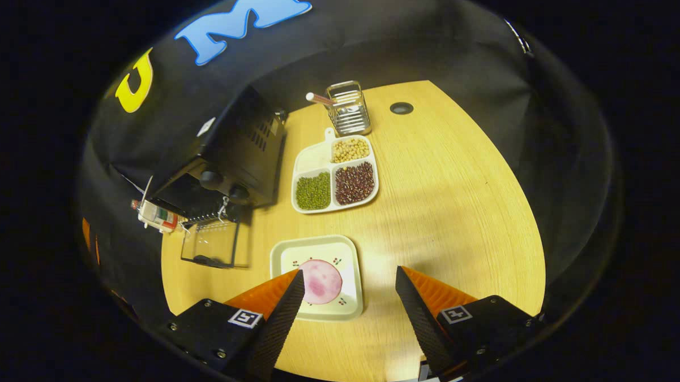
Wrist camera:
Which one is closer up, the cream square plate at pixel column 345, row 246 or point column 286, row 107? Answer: cream square plate at pixel column 345, row 246
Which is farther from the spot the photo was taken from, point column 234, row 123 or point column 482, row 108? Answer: point column 482, row 108
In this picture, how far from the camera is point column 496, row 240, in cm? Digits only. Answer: 17.5
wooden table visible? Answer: yep
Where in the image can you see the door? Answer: column 212, row 246
